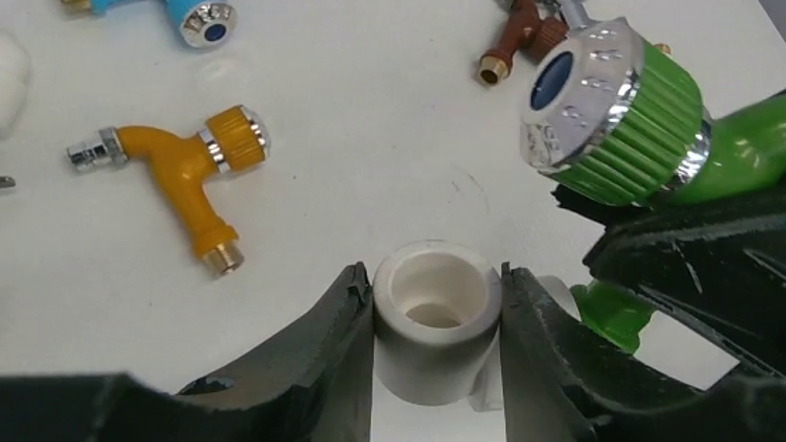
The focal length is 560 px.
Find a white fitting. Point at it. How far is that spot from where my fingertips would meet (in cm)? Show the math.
Where the fingertips would meet: at (443, 280), depth: about 14.9 cm
White fitting: at (438, 295), depth: about 14.1 cm
Ahead = object depth - fingertip depth = 14.1 - 14.9 = -0.8 cm
Right of the fingertips: about -0.1 cm
Down from the fingertips: about 0.3 cm
Straight-line distance = sqrt(ahead^2 + right^2 + down^2) = sqrt((-0.8)^2 + (-0.1)^2 + 0.3^2) = 0.9 cm
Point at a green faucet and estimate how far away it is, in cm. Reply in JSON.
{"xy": [618, 125], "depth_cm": 11.8}
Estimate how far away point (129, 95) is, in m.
0.352
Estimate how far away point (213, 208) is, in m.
0.350
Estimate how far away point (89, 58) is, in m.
0.350
